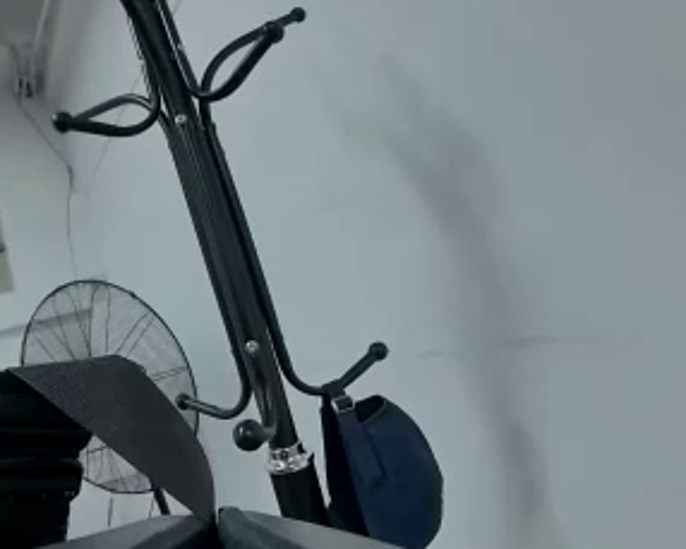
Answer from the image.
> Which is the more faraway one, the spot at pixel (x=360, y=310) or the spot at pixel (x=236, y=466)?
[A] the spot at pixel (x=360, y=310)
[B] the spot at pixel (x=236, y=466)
[B] the spot at pixel (x=236, y=466)
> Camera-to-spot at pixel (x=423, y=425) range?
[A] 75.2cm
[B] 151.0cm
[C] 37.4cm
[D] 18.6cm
[A] 75.2cm
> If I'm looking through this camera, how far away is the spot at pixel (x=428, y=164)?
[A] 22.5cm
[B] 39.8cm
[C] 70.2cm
[C] 70.2cm
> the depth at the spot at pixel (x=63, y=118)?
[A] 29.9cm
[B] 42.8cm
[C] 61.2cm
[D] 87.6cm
[A] 29.9cm
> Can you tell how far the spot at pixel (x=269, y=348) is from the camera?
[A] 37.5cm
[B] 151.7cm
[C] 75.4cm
[A] 37.5cm
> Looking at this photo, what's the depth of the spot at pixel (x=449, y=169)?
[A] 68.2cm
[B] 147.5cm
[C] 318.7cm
[A] 68.2cm
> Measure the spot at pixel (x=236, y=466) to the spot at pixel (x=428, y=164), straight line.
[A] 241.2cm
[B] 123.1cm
[B] 123.1cm
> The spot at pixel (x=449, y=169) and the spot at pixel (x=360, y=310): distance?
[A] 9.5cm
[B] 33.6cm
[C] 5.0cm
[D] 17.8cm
[B] 33.6cm
